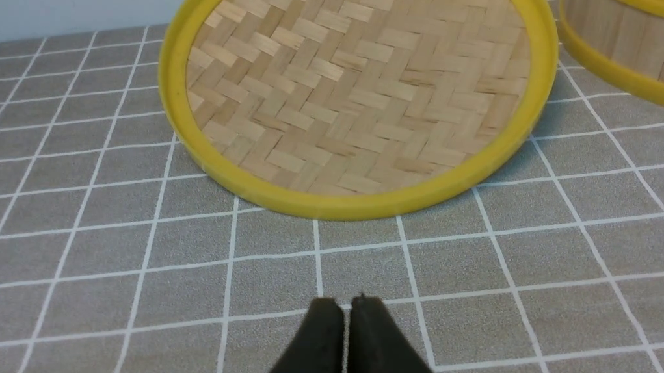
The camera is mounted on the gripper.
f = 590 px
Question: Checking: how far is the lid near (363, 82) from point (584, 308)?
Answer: 19.9 cm

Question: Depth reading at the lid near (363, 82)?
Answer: 39.3 cm

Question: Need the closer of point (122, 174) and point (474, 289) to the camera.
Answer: point (474, 289)

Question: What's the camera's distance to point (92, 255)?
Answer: 32.4 cm

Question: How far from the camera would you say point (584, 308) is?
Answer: 27.4 cm

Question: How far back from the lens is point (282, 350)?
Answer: 26.8 cm

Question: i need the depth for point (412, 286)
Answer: 29.1 cm

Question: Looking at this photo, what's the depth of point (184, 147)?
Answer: 39.7 cm

